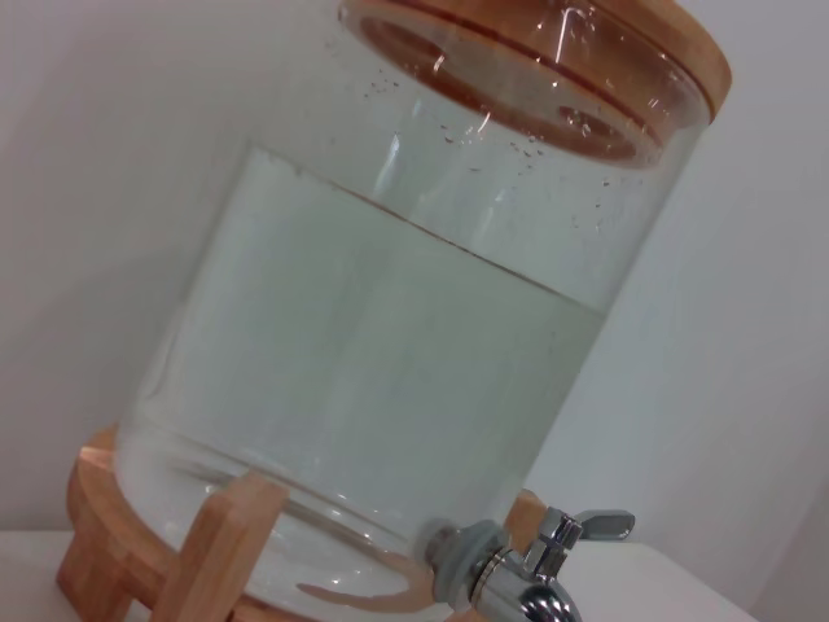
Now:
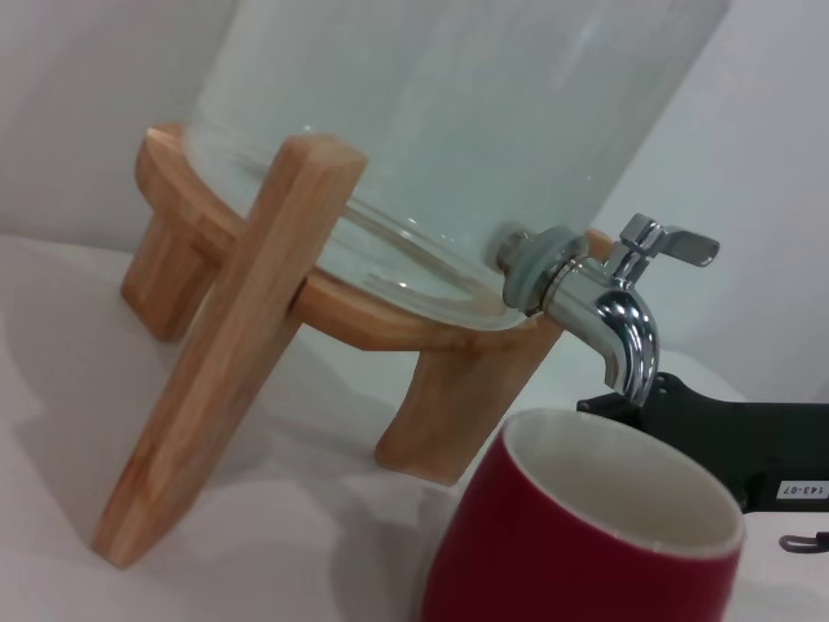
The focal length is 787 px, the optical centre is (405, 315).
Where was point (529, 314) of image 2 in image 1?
[458, 608]
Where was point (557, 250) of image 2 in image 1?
[481, 548]
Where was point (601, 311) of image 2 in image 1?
[525, 607]
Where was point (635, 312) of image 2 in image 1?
[557, 605]
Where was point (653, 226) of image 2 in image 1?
[566, 519]
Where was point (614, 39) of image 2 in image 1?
[508, 358]
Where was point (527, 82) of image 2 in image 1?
[435, 398]
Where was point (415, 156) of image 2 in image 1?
[337, 465]
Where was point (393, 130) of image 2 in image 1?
[315, 443]
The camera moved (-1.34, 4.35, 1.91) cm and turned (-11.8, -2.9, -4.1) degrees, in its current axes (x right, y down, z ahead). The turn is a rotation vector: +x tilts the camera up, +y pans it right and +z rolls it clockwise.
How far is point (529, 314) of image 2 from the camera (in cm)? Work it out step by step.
Match in image 1: (458, 608)
Lens distortion: small
With the camera's turn undone = (458, 608) rotated by (11.8, 2.9, 4.1) degrees = (480, 439)
Shift in y = 439 - 314 = 125 px
Pixels from centre = 439 - 315 = 124 px
Depth = (focal length × move down - pixels from centre × move ahead) / shift = (787 × 4.35 - 124 × 1.91) / 125 = (3423.45 - 236.84) / 125 = 3186.61 / 125 = 25.5 cm
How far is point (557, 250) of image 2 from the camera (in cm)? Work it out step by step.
Match in image 1: (481, 548)
Lens distortion: small
With the camera's turn undone = (481, 548) rotated by (11.8, 2.9, 4.1) degrees = (507, 386)
Shift in y = 386 - 250 = 136 px
Pixels from centre = 386 - 315 = 71 px
Depth = (focal length × move down - pixels from centre × move ahead) / shift = (787 × 4.35 - 71 × 1.91) / 136 = (3423.45 - 135.61) / 136 = 3287.84 / 136 = 24.2 cm
